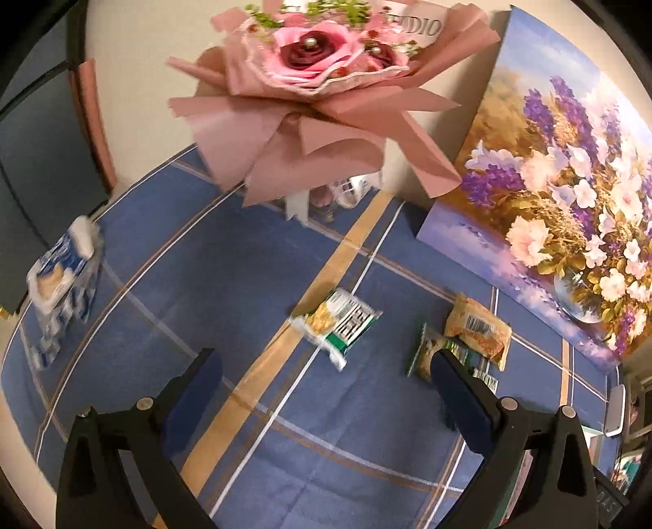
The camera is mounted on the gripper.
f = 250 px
| closer: the surface at (327,215) or the surface at (288,326) | The surface at (288,326). |
| nearer to lens (the surface at (283,342) / the surface at (432,261)) | The surface at (283,342). |
| camera range to the surface at (436,448) | 19.6 cm. |
| camera depth of the surface at (417,368) | 23.9 cm. |
| the surface at (283,342) to the surface at (432,261) dist | 23.2 cm. |
| depth to the surface at (238,335) | 24.0 cm. |
